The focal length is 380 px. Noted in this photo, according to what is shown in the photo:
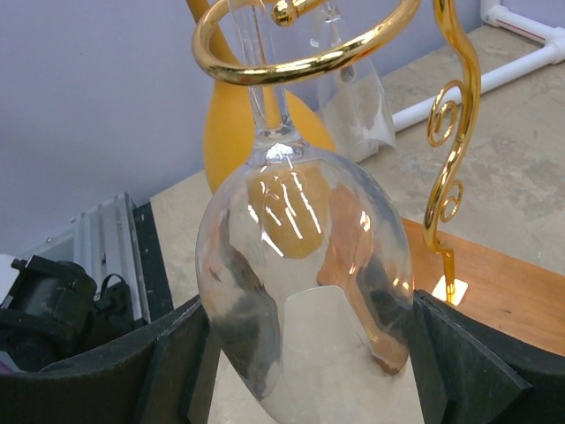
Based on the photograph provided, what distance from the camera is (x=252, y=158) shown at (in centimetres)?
10.6

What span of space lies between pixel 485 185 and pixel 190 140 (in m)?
0.458

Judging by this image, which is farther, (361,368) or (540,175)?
(540,175)

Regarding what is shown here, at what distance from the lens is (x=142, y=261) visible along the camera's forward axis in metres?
0.562

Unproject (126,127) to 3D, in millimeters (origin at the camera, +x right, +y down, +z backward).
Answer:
(-235, -128, -608)

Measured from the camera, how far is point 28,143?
0.573 metres

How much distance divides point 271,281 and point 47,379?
0.184 ft

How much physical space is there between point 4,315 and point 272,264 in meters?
0.329

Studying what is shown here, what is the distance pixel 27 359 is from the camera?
0.353m

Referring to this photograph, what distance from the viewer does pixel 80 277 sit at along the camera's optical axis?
384 millimetres

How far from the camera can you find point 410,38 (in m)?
0.662

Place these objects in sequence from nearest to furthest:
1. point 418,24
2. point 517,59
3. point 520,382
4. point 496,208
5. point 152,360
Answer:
1. point 520,382
2. point 152,360
3. point 496,208
4. point 517,59
5. point 418,24

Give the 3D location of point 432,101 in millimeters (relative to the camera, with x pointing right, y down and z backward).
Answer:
(217, -161, -537)

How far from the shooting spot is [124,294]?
0.515 metres

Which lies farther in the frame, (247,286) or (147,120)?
(147,120)

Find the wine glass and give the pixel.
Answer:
(311, 266)

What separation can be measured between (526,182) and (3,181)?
709 millimetres

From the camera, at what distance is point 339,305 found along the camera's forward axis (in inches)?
3.98
